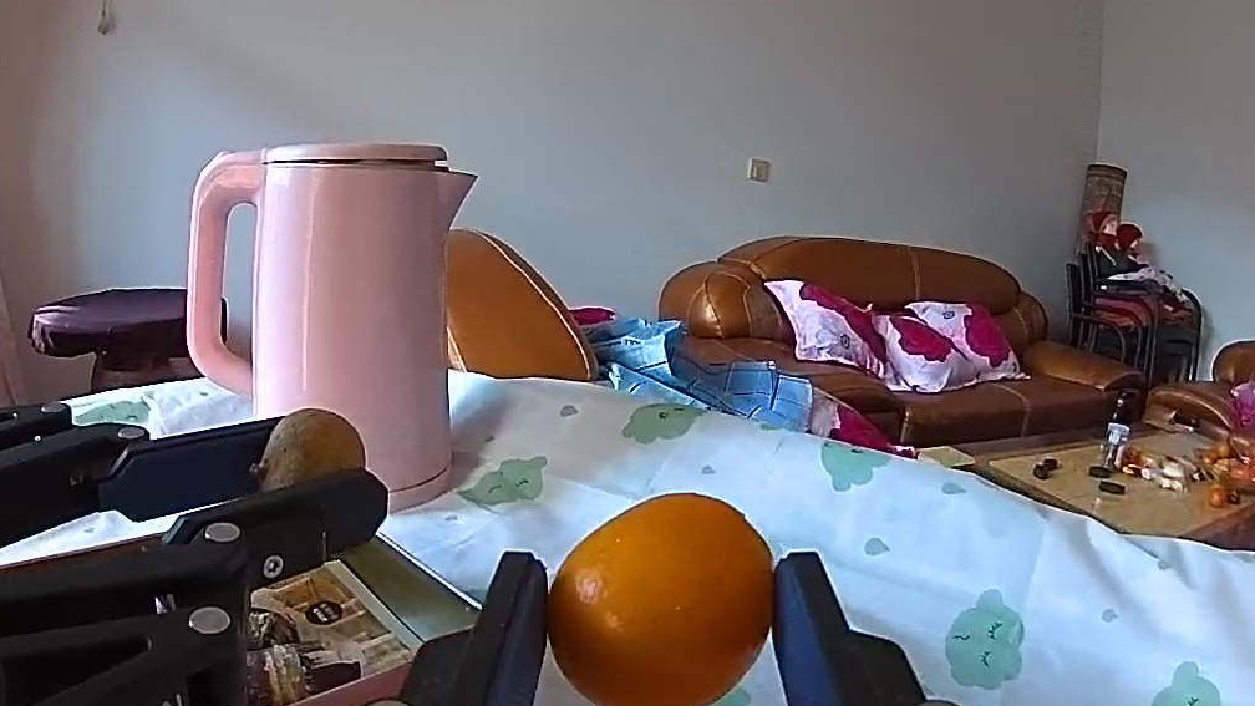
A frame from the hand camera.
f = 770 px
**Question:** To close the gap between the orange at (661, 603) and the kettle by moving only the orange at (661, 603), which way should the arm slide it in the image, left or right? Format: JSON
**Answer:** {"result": "left"}

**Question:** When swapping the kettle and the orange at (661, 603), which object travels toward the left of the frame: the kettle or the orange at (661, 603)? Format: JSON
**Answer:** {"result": "the orange"}

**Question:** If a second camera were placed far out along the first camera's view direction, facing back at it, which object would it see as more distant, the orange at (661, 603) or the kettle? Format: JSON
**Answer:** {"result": "the orange"}

